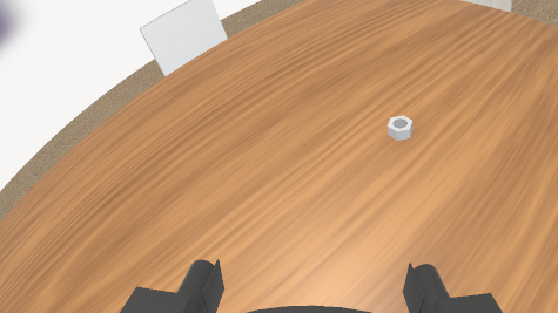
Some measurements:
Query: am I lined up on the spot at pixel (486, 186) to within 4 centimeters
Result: no
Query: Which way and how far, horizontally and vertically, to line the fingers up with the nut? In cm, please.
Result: right by 5.7, up by 4.4
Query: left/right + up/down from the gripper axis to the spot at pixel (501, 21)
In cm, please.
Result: right by 23.4, up by 16.1
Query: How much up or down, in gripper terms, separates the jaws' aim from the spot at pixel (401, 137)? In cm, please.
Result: up by 4.0
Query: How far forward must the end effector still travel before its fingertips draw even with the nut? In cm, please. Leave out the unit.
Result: 9.3
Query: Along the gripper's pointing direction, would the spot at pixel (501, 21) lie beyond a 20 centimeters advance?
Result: yes
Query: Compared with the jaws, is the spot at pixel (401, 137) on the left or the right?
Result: right
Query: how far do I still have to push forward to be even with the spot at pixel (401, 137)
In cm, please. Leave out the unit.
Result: 9.5
